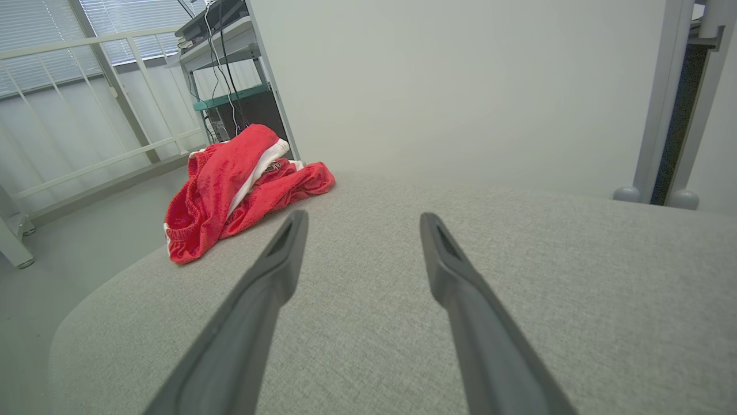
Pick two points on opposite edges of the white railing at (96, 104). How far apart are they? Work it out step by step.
Physical size ≈ 92.7 cm
Opposite edges: (85, 38), (107, 165)
Apparent size = √((107 - 85)² + (165 - 38)²) = 129 px
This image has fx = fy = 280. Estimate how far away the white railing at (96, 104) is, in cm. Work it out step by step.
Distance from the camera = focal length · physical size / apparent size = 280 · 92.7 / 129 = 201.2 cm
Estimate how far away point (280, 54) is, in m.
0.89
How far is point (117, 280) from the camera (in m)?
0.37
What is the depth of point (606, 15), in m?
0.42
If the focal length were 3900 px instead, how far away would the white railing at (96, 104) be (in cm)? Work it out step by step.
Distance from the camera = focal length · physical size / apparent size = 3900 · 92.7 / 129 = 2802.6 cm
